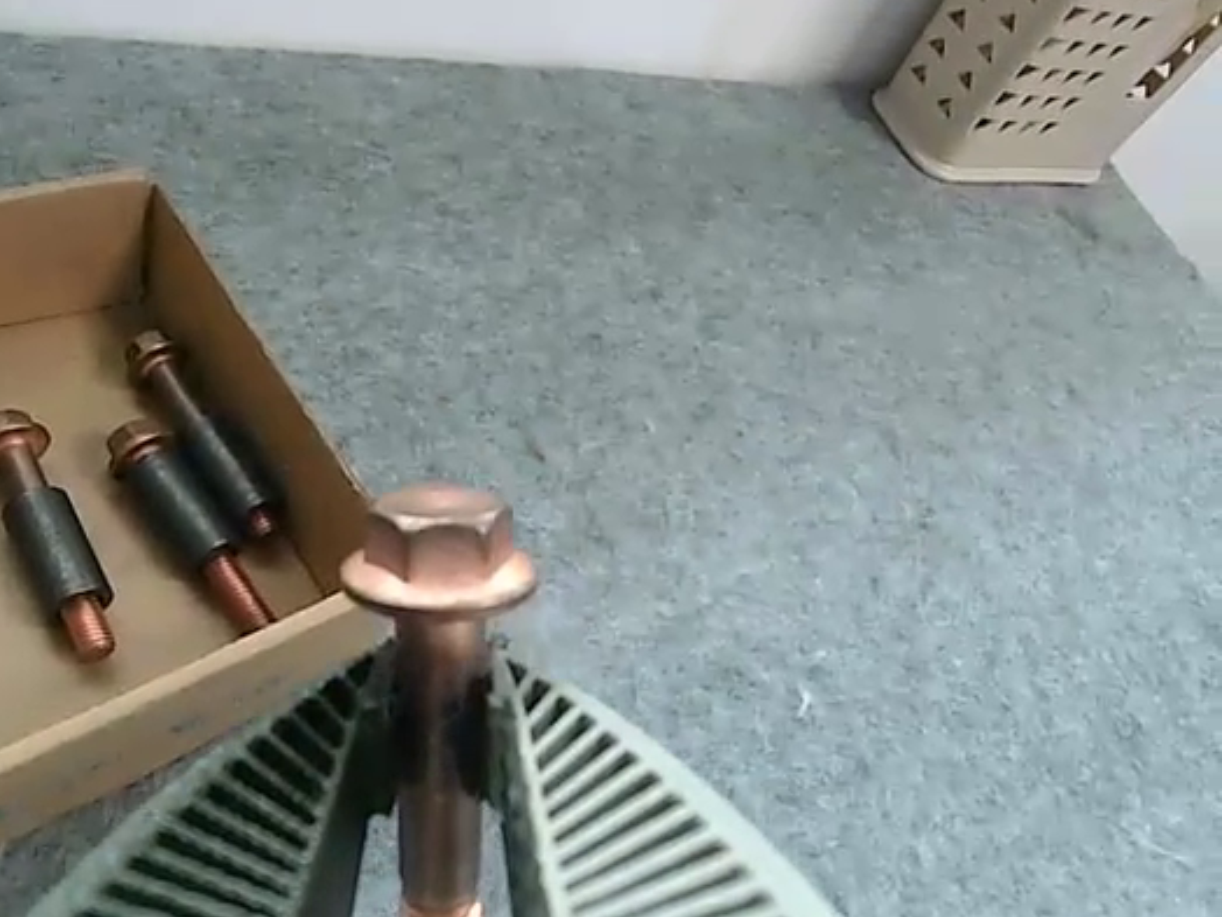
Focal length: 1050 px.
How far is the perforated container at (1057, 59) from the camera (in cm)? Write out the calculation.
Real size ≈ 14.1 cm
Edges: (899, 67), (1195, 67)
Size in the image = 1195 - 899 = 296 px
Depth = focal length · real size / size in the image = 1050 · 14.1 / 296 = 50.0 cm
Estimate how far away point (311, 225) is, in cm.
39.1
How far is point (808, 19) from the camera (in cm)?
51.4
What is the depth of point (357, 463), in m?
0.340
